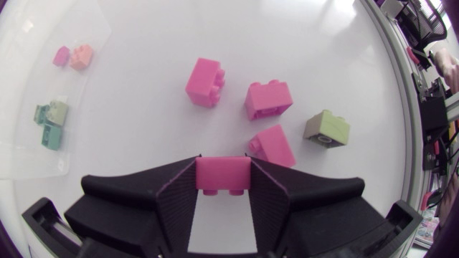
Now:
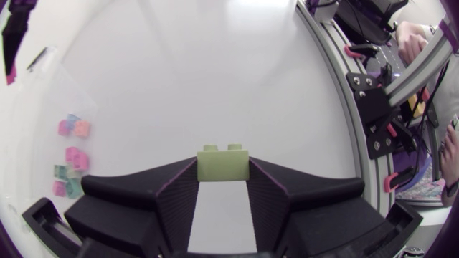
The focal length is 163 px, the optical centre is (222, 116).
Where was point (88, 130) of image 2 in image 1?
[90, 58]
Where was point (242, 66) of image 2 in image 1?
[316, 23]
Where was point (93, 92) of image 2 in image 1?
[109, 19]
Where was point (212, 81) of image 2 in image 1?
[282, 26]
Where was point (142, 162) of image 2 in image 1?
[158, 111]
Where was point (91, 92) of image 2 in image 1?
[106, 19]
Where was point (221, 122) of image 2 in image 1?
[295, 76]
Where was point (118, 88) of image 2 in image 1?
[145, 13]
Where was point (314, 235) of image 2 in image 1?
on the gripper
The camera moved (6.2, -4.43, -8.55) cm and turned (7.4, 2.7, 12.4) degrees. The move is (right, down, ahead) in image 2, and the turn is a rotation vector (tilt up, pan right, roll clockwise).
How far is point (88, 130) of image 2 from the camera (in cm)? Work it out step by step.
Same point in image 1: (90, 58)
Lens distortion: too large to triangulate
Depth by eye ~ 25.6 cm
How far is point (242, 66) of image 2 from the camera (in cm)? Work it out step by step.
Same point in image 1: (316, 23)
Lens distortion: too large to triangulate
Depth by eye ~ 28.9 cm
